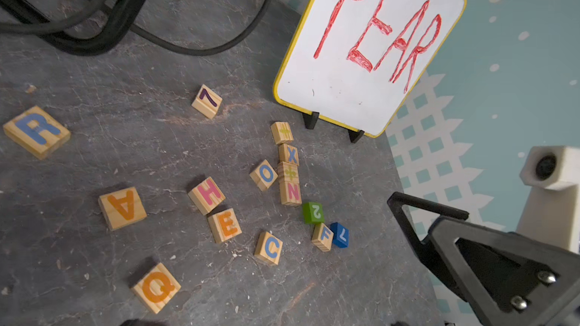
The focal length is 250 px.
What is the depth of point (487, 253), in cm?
17.7
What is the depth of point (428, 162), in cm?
65.0
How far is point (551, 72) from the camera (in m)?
0.482
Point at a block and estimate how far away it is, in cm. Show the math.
Pixel: (33, 128)
Opposite edges: (24, 147), (49, 115)
Size in the image = √((49 − 24)² + (147 − 115)²) = 41 px
Real size ≈ 3.1 cm
Depth = focal length × real size ÷ size in the image = 250 × 3.1 ÷ 41 = 18.9 cm
